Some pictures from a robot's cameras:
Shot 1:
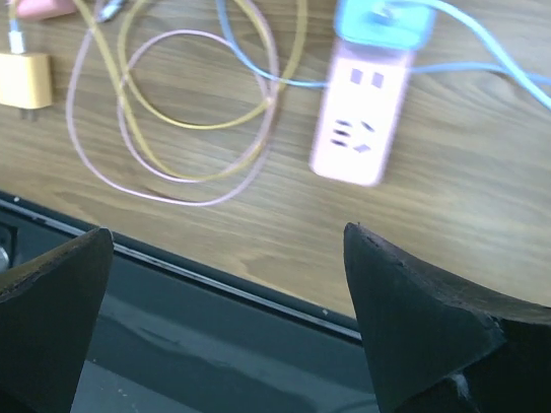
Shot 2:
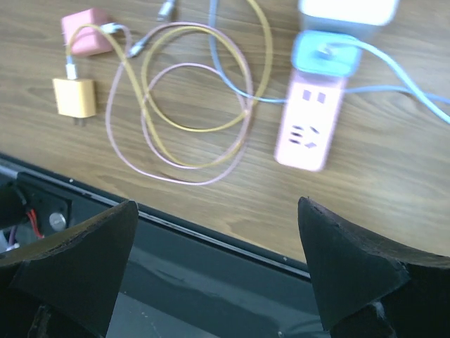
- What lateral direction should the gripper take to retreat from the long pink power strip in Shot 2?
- left
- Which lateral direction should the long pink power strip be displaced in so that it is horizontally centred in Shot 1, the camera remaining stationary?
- left
